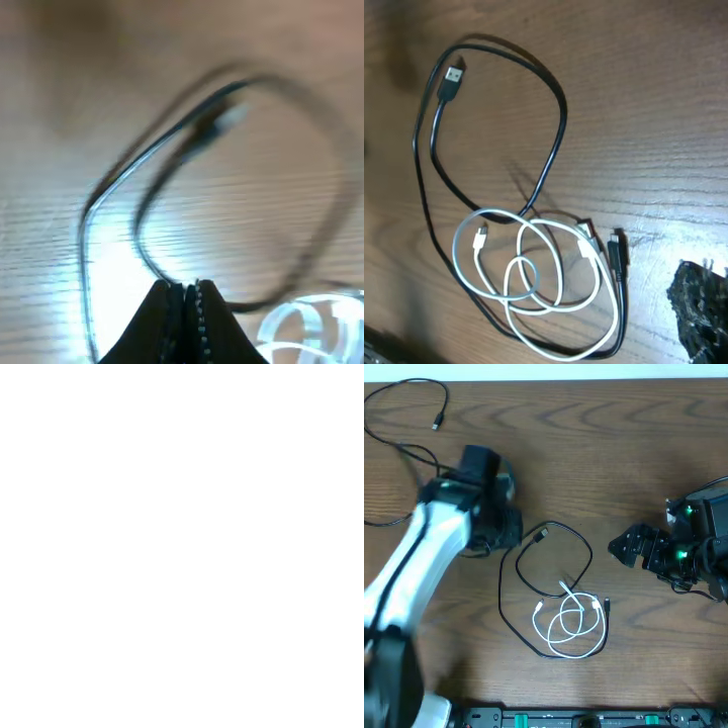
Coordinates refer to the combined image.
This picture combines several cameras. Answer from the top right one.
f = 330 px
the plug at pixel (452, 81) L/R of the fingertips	Left
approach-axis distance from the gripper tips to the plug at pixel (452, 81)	230 mm
